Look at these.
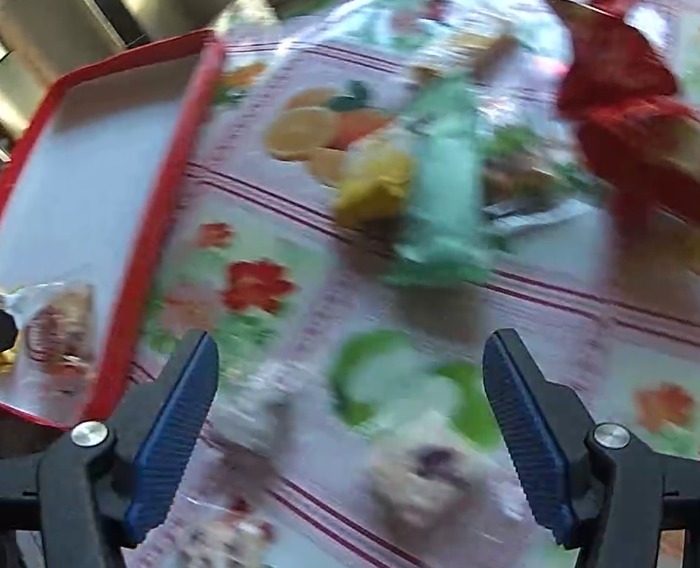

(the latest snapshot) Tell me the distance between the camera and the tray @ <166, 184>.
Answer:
~26.7 cm
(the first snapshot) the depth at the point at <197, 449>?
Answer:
~21.8 cm
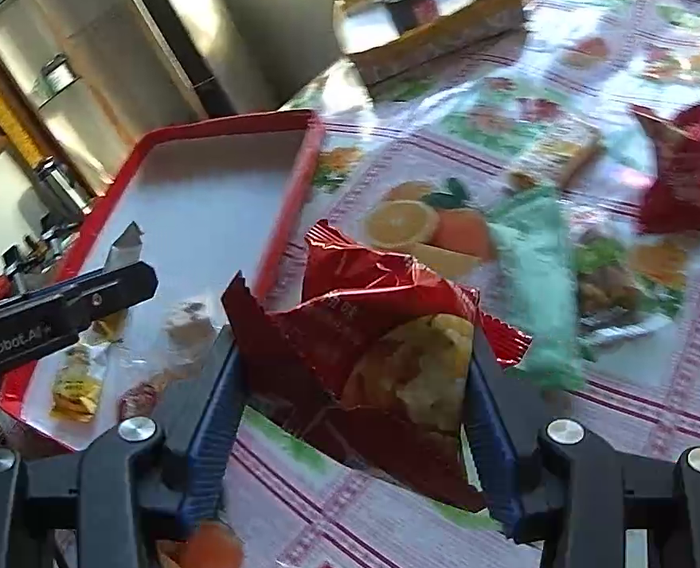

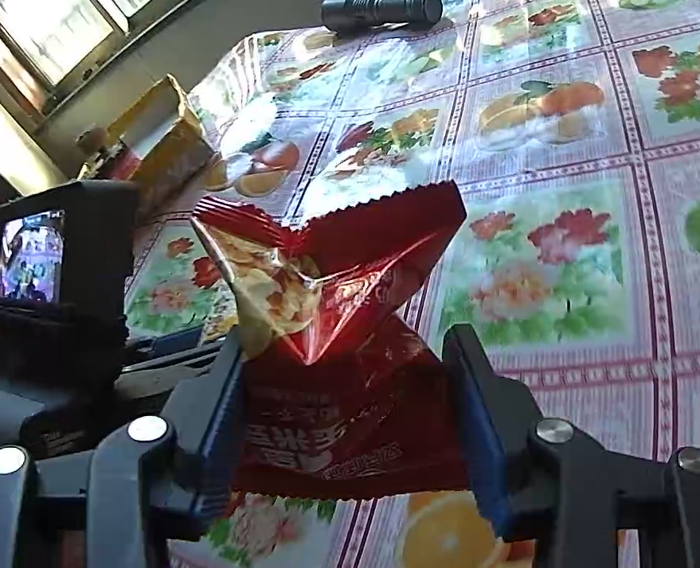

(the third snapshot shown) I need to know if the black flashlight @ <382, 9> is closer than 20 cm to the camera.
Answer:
no
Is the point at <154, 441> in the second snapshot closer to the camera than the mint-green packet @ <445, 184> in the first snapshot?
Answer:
yes
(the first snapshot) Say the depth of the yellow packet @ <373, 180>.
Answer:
~22.6 cm
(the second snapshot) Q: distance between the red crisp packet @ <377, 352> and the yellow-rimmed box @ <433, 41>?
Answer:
~38.2 cm
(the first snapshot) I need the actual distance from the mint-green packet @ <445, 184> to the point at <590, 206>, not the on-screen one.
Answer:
~7.0 cm
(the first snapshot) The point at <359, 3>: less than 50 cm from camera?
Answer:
yes
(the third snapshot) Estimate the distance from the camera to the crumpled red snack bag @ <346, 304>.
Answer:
~10.5 cm
